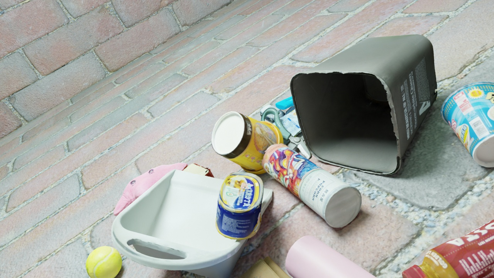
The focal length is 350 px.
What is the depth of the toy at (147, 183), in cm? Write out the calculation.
Edge pixels: (113, 213), (186, 163)
Actual size parallel to the image plane ≈ 20.7 cm
Size in pixels = √((186 - 113)² + (213 - 163)²) = 88 px
Distance from the camera = focal length × actual size / size in pixels = 350 × 20.7 / 88 = 82.3 cm
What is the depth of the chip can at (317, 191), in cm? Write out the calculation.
Edge pixels: (263, 157), (357, 215)
Actual size parallel to the image plane ≈ 19.8 cm
Size in pixels = √((357 - 263)² + (215 - 157)²) = 110 px
Distance from the camera = focal length × actual size / size in pixels = 350 × 19.8 / 110 = 63.0 cm
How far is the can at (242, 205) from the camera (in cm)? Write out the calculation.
Edge pixels: (243, 172), (236, 239)
Actual size parallel to the image plane ≈ 11.1 cm
Size in pixels = √((243 - 236)² + (239 - 172)²) = 67 px
Distance from the camera = focal length × actual size / size in pixels = 350 × 11.1 / 67 = 58.0 cm
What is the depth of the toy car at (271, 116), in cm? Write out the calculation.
Edge pixels: (265, 120), (280, 109)
Actual size parallel to the image plane ≈ 5.1 cm
Size in pixels = √((280 - 265)² + (120 - 109)²) = 19 px
Distance from the camera = focal length × actual size / size in pixels = 350 × 5.1 / 19 = 93.9 cm
